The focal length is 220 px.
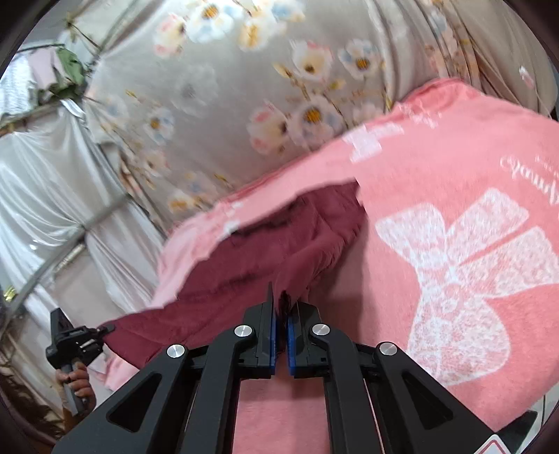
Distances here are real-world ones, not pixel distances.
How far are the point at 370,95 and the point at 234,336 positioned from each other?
2.948 feet

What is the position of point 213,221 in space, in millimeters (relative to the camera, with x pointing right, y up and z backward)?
(-299, 56, -935)

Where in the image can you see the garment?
(265,258)

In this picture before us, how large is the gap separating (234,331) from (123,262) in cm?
94.4

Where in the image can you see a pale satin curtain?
[45, 195]

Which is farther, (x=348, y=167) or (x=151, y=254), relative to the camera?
(x=151, y=254)

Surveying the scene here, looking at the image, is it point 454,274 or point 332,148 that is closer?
point 454,274

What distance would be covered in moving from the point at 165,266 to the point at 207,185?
0.43 metres

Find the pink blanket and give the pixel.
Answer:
[454, 244]

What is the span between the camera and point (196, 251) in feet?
2.78

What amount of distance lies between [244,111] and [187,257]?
0.62m

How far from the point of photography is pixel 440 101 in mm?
512

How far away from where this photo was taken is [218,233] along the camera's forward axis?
0.87 metres

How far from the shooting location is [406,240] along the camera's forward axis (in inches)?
11.34

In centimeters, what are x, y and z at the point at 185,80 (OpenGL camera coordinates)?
(-35.9, 57.9, -60.6)

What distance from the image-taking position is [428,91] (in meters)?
0.54

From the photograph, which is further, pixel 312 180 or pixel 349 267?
pixel 312 180

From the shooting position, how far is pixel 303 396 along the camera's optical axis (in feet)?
0.67

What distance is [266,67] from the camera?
59.7 cm

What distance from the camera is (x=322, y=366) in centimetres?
6.5
